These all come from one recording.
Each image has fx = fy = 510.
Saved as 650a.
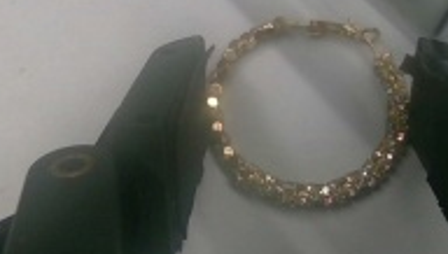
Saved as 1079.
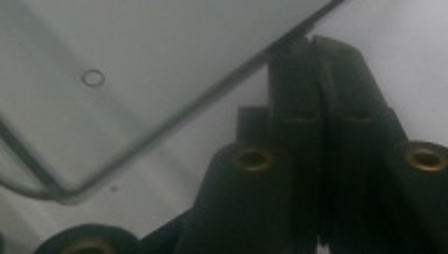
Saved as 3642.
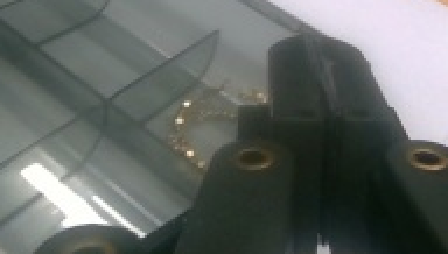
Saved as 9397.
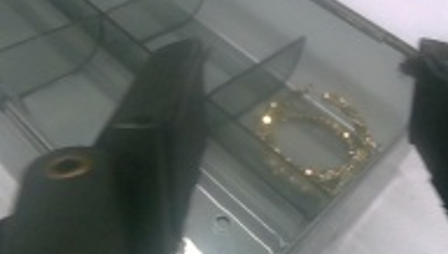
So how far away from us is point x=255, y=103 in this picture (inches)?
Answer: Approx. 8.3in
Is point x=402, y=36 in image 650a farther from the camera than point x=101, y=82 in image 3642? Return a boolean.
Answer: False
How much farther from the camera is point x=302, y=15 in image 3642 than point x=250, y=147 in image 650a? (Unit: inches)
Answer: 6.4in
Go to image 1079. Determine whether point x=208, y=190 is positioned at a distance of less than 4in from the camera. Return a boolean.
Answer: True
